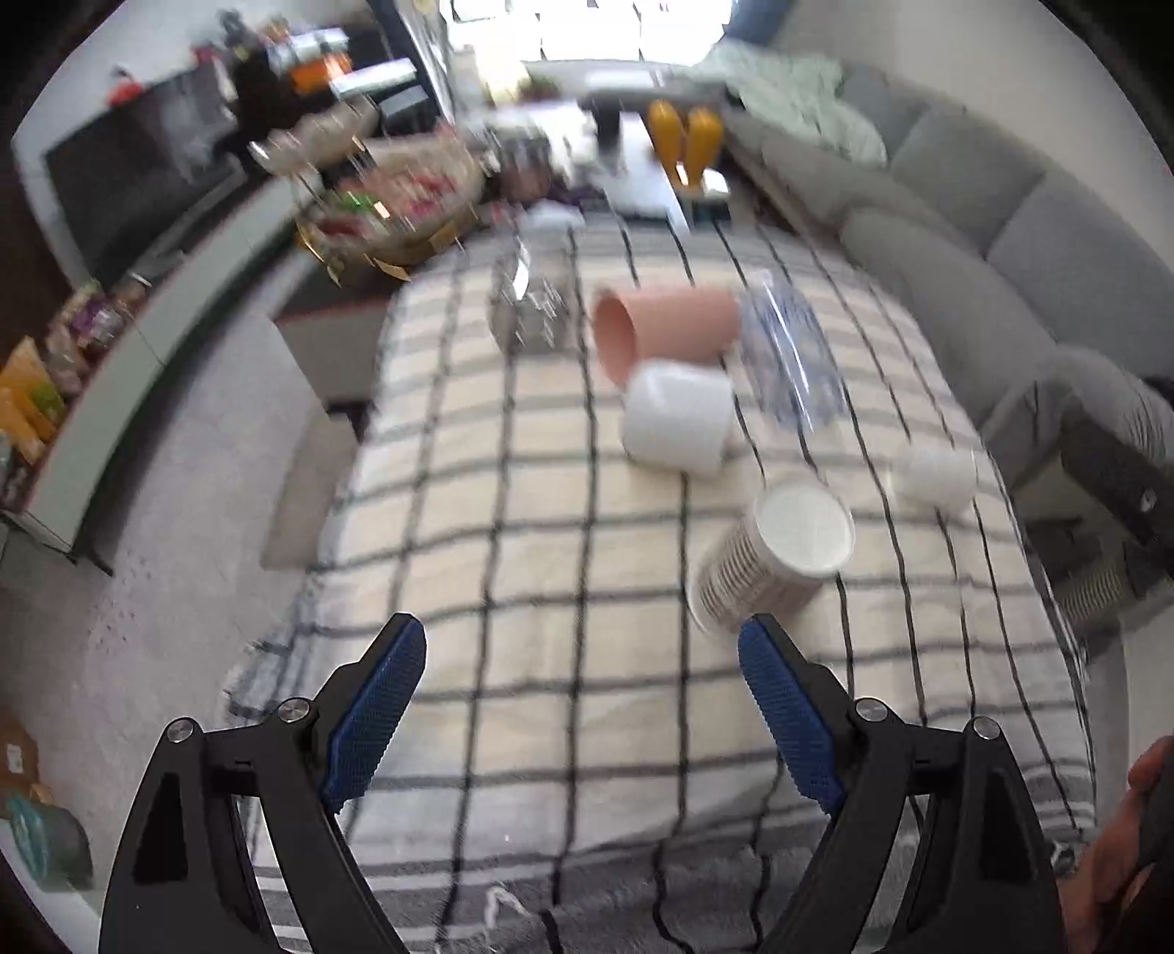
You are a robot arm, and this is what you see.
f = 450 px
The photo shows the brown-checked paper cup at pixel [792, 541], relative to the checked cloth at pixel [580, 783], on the right.
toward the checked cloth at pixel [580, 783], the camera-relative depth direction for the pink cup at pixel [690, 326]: closer
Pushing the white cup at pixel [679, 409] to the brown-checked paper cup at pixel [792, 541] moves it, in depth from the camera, closer
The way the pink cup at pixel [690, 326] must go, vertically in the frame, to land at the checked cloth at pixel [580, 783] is down.
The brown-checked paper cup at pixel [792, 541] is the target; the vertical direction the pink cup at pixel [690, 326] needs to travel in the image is down.
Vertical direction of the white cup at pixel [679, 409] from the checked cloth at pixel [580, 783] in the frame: up
